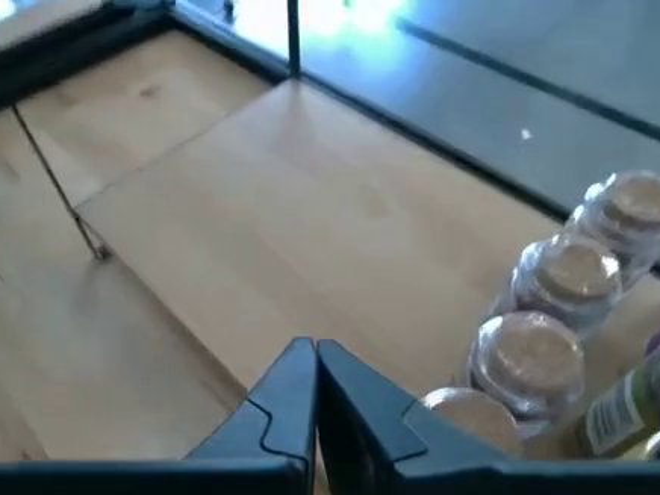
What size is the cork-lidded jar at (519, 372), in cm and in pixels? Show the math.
Real size ≈ 3.7 cm
Edge pixels: (495, 399), (564, 324)
Size in pixels = √((564 - 495)² + (399 - 324)²) = 102 px
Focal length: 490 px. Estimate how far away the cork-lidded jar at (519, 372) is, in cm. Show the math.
Depth = focal length · real size / size in pixels = 490 · 3.7 / 102 = 17.8 cm
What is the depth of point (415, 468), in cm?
5.5
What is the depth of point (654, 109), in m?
1.648
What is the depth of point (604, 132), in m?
1.605
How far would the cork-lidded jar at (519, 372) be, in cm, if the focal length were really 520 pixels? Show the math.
Depth = focal length · real size / size in pixels = 520 · 3.7 / 102 = 18.9 cm
